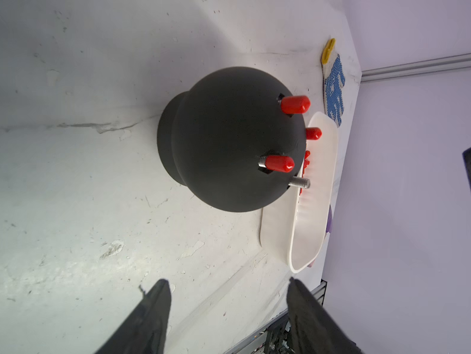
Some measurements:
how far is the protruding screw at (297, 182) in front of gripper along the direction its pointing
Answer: 7.8 centimeters
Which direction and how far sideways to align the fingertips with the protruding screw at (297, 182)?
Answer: 5.2 centimeters to the right
